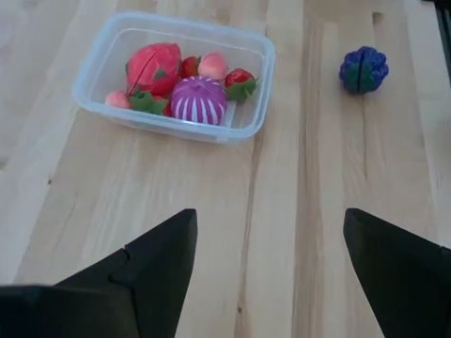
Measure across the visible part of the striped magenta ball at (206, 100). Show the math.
Actual size: about 5.2 cm
Opposite edges: (172, 95), (227, 103)
Apparent size = sqrt((227 - 172)^2 + (103 - 95)^2) = 56 px
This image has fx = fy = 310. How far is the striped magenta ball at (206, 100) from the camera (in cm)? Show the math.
Distance from the camera = focal length * actual size / apparent size = 310 * 5.2 / 56 = 28.8 cm
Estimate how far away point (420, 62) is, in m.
0.380
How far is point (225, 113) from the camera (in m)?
0.326
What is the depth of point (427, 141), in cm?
33.5
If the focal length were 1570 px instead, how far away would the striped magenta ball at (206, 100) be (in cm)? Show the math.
Distance from the camera = focal length * actual size / apparent size = 1570 * 5.2 / 56 = 145.8 cm
